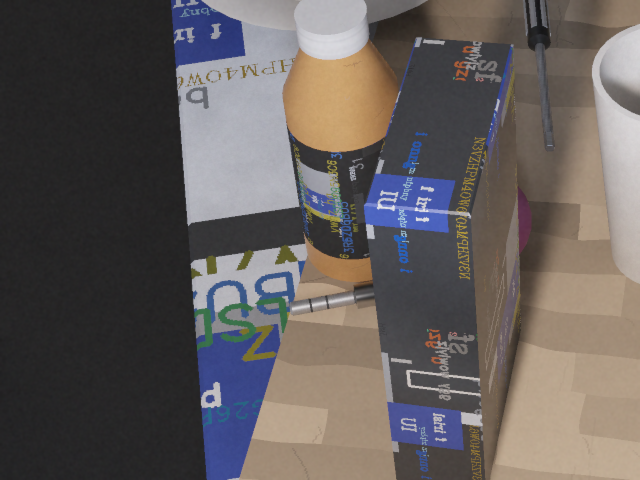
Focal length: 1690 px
**What is the true 3D distance from the spot at (179, 55) to the bottle @ (336, 130)?**
Approx. 0.219 m

**How far from the camera would you say the box @ (447, 257) is?**
Approx. 0.584 m

**Which is more close to camera, the spot at (126, 321) or the bottle @ (336, 130)?**
The bottle @ (336, 130)

